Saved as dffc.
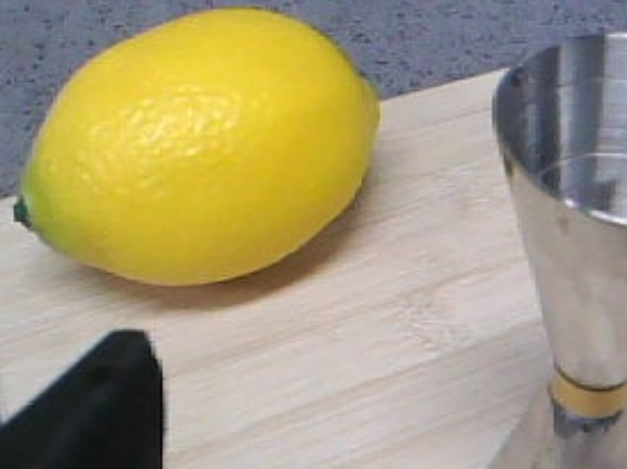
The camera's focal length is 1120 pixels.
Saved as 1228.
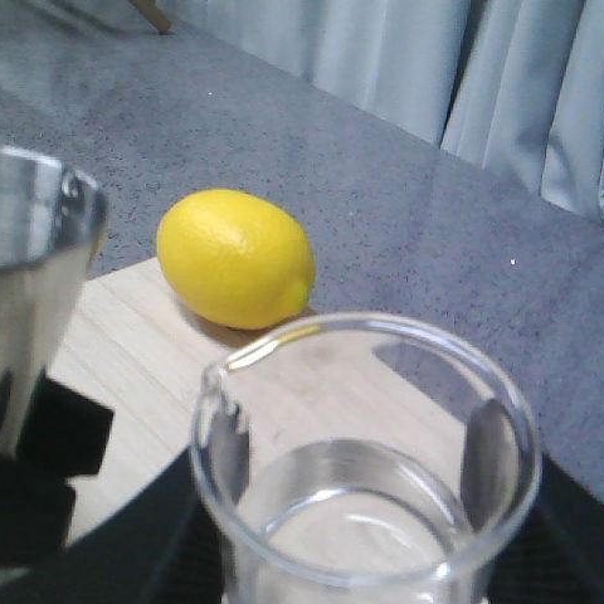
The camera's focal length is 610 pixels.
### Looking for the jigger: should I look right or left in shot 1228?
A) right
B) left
B) left

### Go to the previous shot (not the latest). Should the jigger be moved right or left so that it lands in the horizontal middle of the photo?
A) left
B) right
A) left

